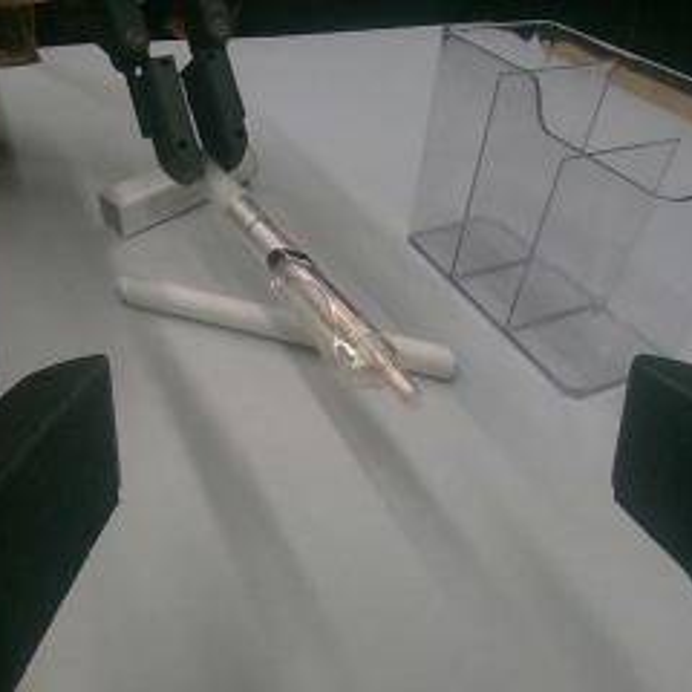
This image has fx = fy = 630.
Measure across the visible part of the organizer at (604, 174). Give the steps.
Real size ≈ 12.3 cm
Edge pixels: (519, 348), (636, 59)
Size in the image = √((636 − 519)² + (348 − 59)²) = 312 px
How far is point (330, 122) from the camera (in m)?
0.432
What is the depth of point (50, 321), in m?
0.260
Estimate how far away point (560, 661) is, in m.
0.169
